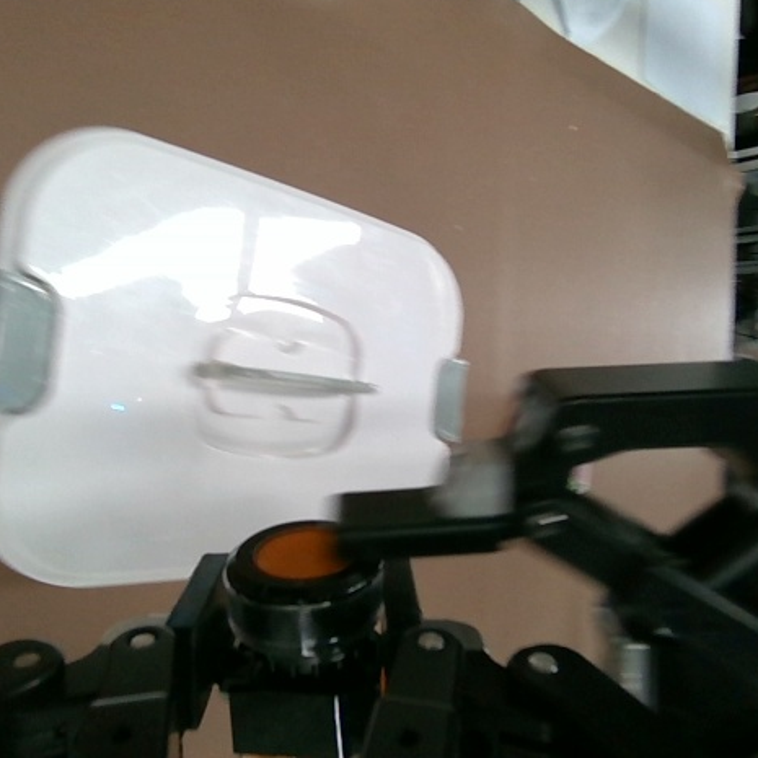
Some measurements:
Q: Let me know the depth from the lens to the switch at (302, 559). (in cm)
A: 13 cm.
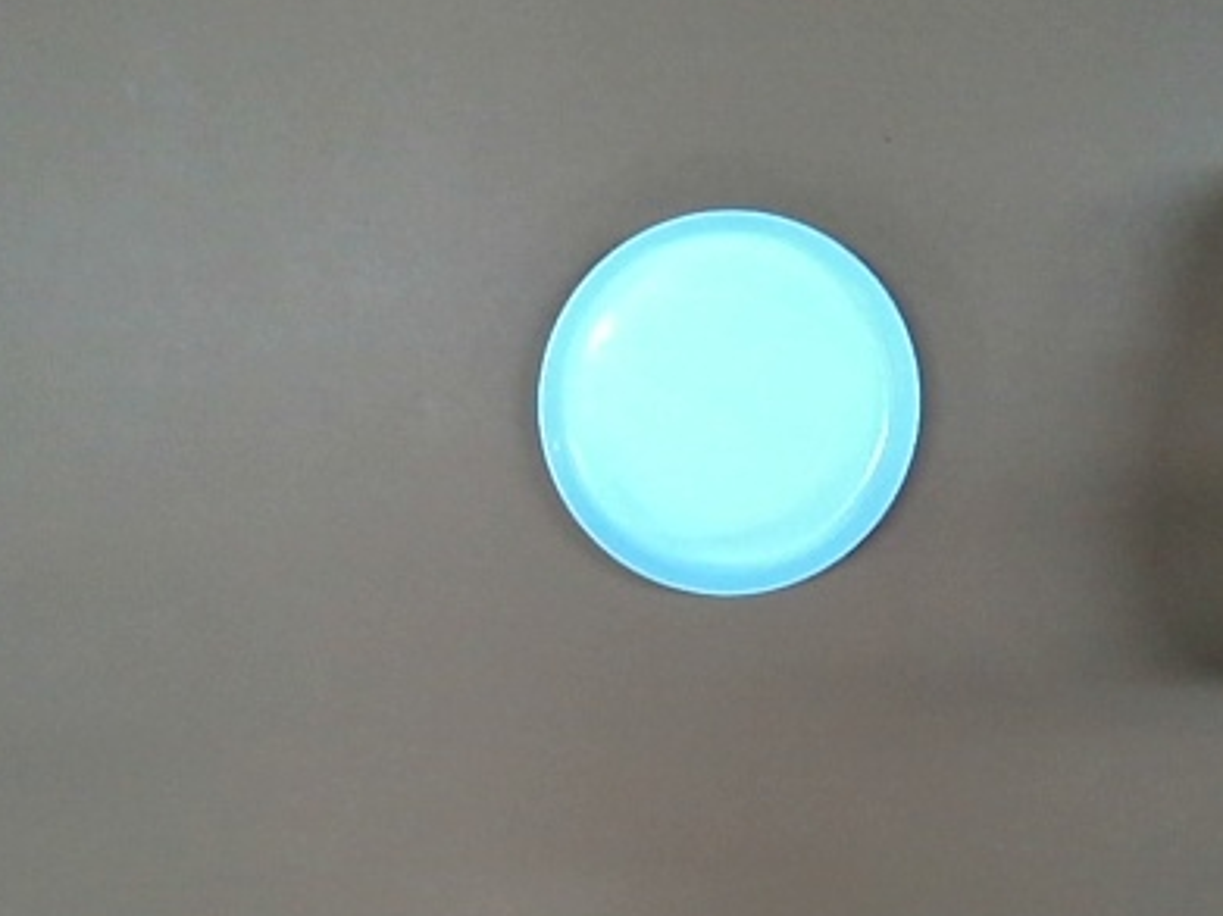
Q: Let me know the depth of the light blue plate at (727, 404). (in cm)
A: 60 cm.
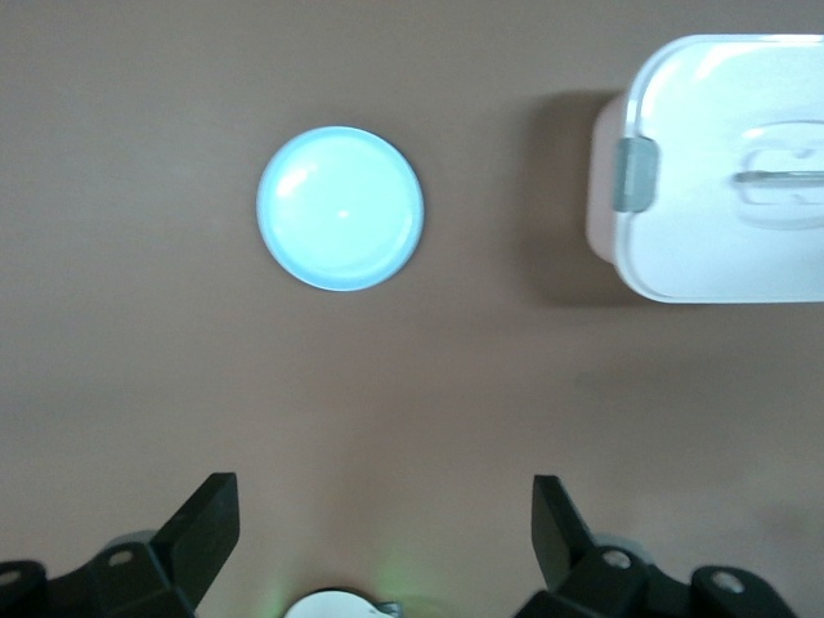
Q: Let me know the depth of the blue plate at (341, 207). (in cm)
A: 58 cm.
